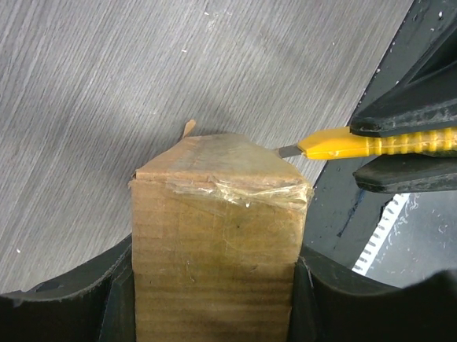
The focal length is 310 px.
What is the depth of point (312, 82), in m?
0.289
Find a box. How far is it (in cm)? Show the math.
Position in the image: (220, 204)
Opposite edges: (133, 256), (298, 255)
Span in the image = √((298 − 133)² + (256 − 255)²) = 165 px
True span ≈ 5.0 cm
Depth = focal length × true span ÷ span in the image = 310 × 5.0 ÷ 165 = 9.4 cm
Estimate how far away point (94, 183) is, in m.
0.246
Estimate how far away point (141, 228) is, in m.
0.091
